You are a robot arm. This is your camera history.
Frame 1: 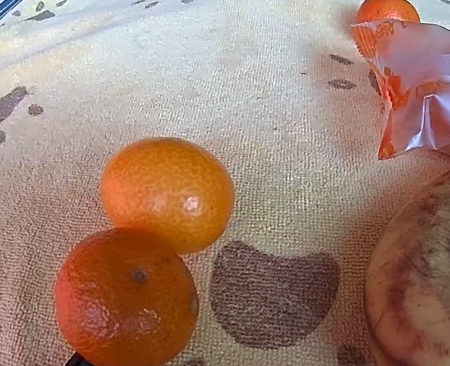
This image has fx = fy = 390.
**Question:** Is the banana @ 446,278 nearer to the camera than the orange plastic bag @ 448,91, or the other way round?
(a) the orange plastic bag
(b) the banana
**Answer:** (b)

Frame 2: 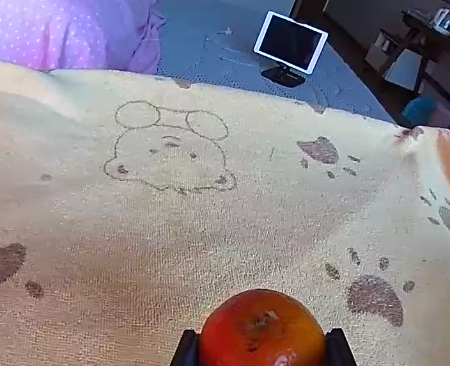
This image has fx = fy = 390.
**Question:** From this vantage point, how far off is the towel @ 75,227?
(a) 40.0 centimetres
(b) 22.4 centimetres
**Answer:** (b)

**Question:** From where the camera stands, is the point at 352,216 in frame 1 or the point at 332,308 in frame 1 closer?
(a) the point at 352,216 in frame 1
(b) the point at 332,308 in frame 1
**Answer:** (b)

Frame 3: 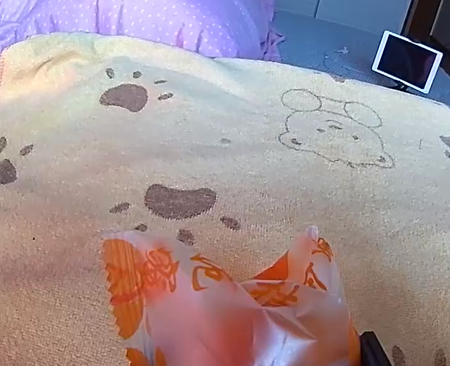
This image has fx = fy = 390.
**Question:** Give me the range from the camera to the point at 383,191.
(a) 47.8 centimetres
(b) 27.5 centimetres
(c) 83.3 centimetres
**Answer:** (b)

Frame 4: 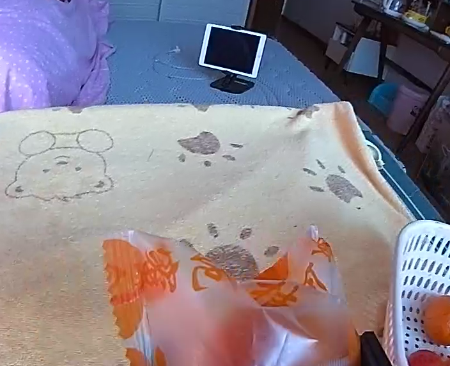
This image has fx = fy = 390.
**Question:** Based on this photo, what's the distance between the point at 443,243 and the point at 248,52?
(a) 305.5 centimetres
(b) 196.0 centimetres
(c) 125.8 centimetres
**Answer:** (c)

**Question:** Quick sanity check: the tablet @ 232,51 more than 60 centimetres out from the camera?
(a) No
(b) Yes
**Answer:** (b)

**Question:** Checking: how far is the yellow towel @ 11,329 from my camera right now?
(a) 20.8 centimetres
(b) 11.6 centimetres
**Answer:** (a)

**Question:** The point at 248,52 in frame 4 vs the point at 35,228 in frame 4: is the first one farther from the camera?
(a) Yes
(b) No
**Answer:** (a)

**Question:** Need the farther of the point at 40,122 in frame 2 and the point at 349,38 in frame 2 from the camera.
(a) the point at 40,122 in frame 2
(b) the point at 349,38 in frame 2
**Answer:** (b)

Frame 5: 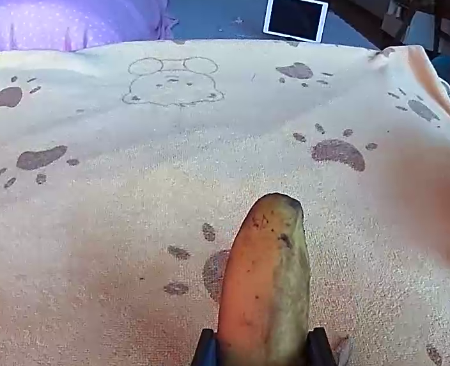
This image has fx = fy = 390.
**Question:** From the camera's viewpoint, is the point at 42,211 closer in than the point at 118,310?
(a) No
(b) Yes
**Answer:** (a)

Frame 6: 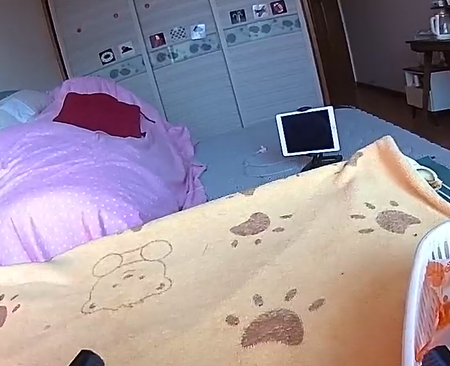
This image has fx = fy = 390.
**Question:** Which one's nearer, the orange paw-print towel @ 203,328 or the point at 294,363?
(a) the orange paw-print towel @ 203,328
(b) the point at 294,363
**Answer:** (b)

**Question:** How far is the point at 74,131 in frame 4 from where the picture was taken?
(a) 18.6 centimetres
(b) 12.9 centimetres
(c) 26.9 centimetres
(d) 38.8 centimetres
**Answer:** (d)

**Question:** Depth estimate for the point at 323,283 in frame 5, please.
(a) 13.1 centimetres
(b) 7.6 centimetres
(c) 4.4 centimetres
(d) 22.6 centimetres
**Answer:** (d)

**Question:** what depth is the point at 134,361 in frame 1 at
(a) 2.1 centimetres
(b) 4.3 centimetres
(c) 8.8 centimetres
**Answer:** (c)

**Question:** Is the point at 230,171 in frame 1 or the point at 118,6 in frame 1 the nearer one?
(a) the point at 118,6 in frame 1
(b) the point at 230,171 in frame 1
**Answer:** (b)

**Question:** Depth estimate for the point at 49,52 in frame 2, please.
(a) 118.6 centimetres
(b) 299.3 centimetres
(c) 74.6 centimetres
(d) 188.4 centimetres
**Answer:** (c)

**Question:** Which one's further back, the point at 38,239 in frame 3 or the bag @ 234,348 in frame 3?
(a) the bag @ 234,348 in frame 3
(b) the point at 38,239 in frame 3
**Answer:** (b)

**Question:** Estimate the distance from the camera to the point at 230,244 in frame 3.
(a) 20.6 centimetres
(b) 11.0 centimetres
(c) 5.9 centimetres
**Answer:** (a)

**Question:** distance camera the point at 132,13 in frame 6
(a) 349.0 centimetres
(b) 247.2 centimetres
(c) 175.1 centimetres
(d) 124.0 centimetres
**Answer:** (a)

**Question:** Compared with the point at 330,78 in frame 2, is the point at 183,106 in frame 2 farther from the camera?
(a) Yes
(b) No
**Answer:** (b)

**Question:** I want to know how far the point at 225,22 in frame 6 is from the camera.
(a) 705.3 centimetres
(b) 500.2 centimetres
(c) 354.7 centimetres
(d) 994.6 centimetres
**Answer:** (c)

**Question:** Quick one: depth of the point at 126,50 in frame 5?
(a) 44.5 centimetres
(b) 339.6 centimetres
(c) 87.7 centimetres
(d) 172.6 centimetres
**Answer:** (a)

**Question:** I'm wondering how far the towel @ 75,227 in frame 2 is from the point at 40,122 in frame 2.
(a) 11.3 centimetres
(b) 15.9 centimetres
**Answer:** (a)

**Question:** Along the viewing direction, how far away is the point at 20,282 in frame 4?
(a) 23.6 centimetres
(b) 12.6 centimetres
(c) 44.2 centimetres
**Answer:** (a)

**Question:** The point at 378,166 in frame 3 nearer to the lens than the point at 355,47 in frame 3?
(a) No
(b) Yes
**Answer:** (b)

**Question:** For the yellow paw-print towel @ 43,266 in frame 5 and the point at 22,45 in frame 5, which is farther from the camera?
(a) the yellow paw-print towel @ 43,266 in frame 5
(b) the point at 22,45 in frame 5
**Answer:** (b)

